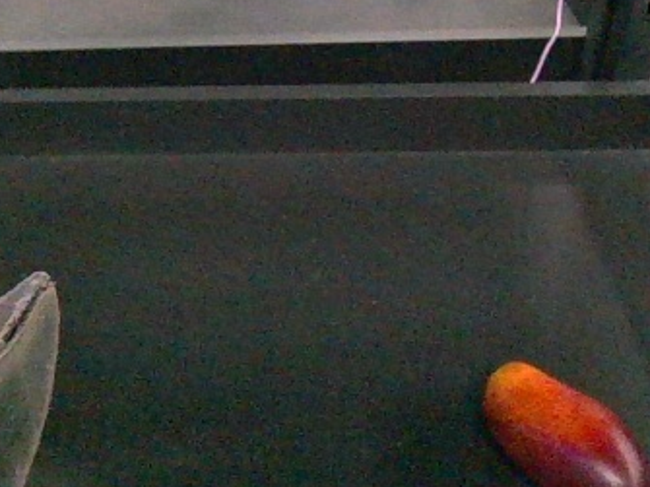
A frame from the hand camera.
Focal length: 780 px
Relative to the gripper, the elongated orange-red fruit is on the right.
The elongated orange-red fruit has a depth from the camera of 18.6 inches.
